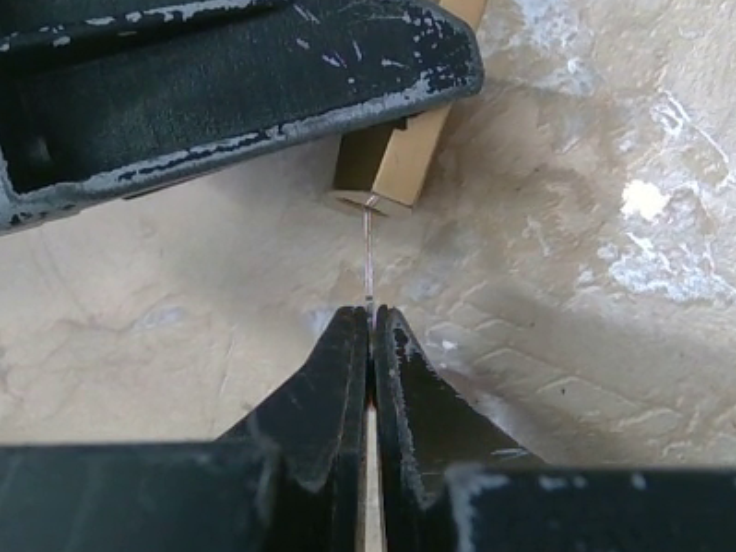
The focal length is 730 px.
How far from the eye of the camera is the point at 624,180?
0.157 meters

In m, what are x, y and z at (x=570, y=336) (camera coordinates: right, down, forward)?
(0.044, 0.013, 0.159)

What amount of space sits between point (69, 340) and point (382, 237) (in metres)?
0.133

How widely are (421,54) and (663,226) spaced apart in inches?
2.61

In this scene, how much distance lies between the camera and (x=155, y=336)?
0.233m

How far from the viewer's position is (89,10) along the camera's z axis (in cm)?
10.8

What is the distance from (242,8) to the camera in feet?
0.369

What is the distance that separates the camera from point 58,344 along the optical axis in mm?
261

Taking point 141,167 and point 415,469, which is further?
point 141,167

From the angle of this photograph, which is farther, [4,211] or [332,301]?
[332,301]

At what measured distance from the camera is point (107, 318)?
0.812 feet

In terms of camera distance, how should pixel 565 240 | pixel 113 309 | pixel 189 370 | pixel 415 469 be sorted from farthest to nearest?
pixel 113 309 → pixel 189 370 → pixel 565 240 → pixel 415 469

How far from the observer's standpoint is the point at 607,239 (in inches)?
6.19

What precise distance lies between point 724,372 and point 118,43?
12.4cm

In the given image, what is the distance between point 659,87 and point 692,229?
1.28 inches

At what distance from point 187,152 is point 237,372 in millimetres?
112

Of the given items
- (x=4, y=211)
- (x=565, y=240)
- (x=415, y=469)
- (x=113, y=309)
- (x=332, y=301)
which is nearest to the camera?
(x=415, y=469)

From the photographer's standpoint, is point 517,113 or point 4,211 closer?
point 4,211

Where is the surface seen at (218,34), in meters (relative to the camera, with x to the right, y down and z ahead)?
(-0.024, -0.038, 0.113)

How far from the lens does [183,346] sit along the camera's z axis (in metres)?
0.225

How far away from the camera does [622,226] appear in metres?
0.156

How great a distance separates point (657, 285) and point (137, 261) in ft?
0.545

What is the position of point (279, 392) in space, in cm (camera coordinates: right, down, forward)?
(-1.2, 1.6, 9.9)
